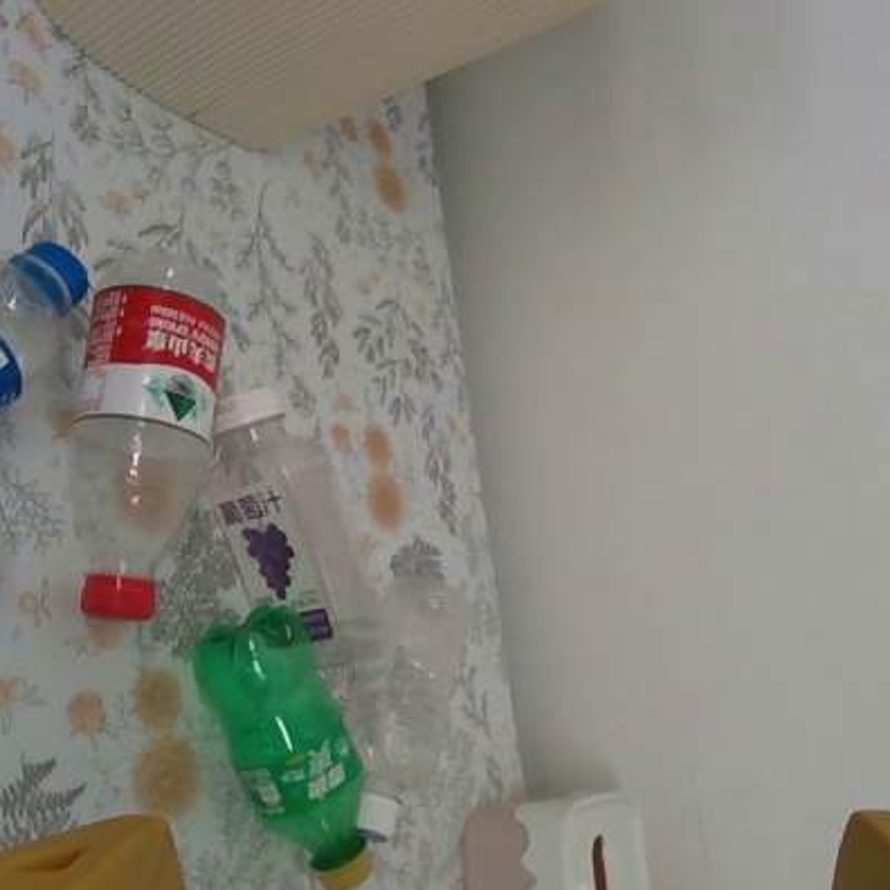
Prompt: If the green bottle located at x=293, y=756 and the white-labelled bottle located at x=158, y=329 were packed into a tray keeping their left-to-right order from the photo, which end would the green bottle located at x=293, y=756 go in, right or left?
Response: right

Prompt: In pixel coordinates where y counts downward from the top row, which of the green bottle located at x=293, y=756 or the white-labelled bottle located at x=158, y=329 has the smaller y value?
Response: the white-labelled bottle

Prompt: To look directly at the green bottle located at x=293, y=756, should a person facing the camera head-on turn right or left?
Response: right

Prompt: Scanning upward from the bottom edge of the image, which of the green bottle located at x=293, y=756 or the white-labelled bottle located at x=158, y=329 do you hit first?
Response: the green bottle

